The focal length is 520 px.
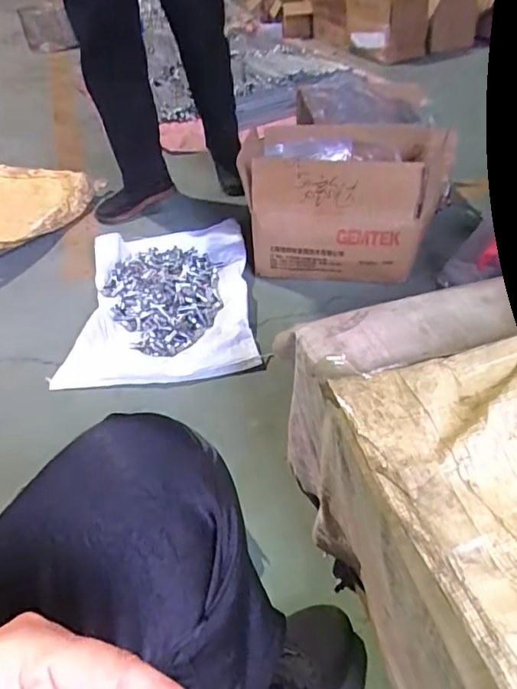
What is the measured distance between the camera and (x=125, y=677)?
177 millimetres

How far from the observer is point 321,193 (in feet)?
3.460

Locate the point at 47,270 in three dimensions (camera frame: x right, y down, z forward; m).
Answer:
(-0.524, -0.186, 1.285)

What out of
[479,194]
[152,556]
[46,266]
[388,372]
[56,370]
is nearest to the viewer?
[152,556]

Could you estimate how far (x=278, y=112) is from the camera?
225.0cm

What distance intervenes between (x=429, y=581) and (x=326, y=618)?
29.7 cm

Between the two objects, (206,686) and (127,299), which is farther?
(127,299)

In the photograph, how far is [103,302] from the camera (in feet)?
3.773

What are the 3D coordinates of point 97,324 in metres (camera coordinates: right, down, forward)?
(-0.339, -0.043, 1.088)

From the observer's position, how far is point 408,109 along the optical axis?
126.4cm

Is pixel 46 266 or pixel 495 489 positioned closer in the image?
pixel 495 489

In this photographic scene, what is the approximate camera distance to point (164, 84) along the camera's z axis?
89.66 inches

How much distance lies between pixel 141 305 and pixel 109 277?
0.489 ft

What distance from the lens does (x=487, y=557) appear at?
0.357 metres

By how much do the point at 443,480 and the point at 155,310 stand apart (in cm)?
78.8

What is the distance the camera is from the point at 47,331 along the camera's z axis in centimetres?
118.3

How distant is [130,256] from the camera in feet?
4.269

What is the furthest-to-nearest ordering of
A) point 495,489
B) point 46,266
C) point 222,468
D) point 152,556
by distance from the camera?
point 46,266
point 495,489
point 222,468
point 152,556

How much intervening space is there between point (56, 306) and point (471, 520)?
41.92 inches

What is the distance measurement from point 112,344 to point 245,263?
1.162 ft

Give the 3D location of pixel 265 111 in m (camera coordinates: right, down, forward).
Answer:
(0.028, -1.010, 2.231)

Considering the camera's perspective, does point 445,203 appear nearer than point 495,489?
No
